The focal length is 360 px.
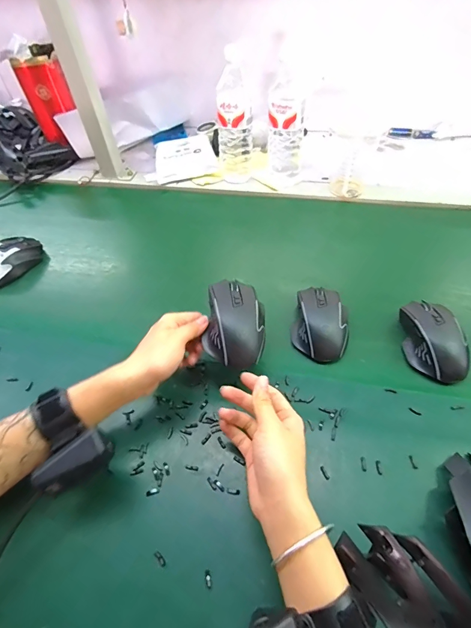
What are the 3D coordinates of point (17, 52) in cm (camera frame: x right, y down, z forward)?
(-43.5, -52.1, 71.1)

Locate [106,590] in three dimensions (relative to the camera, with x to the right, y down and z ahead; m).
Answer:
(-0.114, 0.244, 0.314)

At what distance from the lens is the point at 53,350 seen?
50.0 cm

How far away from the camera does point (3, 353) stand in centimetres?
49.2

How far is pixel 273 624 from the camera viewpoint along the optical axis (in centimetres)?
23.0

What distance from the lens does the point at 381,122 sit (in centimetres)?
83.9

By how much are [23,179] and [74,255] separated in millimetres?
299

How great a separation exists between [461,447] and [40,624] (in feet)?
1.392

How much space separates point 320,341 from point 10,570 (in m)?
0.392

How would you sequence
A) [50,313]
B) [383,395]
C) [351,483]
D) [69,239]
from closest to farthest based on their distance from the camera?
[351,483] < [383,395] < [50,313] < [69,239]

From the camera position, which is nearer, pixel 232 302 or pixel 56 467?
pixel 56 467

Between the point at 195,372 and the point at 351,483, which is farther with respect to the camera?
the point at 195,372

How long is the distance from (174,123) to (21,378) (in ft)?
2.362

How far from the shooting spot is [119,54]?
0.837m

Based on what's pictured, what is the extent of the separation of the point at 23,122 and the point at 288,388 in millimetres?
986

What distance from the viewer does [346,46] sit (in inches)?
29.13

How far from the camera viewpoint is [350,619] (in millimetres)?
245

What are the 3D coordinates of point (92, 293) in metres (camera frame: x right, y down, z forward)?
(-0.230, -0.033, 0.573)

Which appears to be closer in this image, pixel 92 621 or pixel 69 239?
pixel 92 621

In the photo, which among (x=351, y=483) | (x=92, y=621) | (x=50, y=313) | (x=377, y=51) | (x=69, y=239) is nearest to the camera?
(x=92, y=621)

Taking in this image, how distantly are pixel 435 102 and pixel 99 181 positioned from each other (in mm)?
754

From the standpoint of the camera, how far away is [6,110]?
92.8 centimetres

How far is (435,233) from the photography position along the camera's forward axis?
604 millimetres
